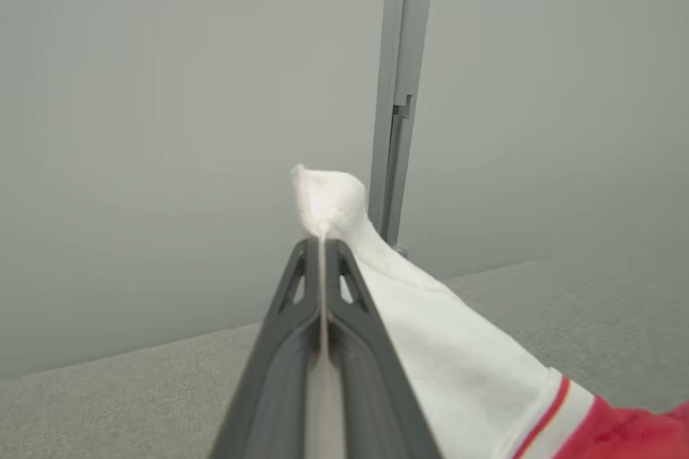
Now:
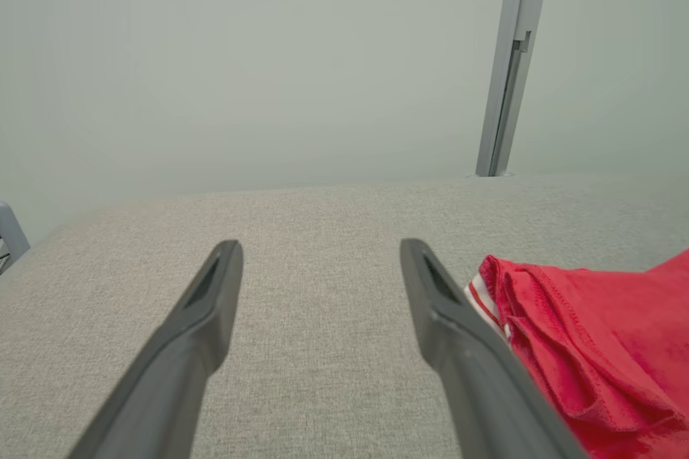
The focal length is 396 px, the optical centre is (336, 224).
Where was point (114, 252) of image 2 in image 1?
out of view
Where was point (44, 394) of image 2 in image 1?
out of view
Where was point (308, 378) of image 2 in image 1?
out of view
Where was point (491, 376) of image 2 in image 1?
on the gripper
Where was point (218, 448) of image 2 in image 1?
out of view
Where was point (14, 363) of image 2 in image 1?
out of view
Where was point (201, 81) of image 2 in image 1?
out of view
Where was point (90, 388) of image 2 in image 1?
out of view
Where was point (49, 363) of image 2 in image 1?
out of view
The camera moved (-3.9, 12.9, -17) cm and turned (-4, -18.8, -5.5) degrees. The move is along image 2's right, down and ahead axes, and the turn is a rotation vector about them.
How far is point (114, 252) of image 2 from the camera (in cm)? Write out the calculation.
Same point in image 1: out of view, so can't triangulate
Depth ~ 37.4 cm
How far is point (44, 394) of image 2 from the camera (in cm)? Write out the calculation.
Same point in image 1: out of view, so can't triangulate
Depth ~ 23.5 cm
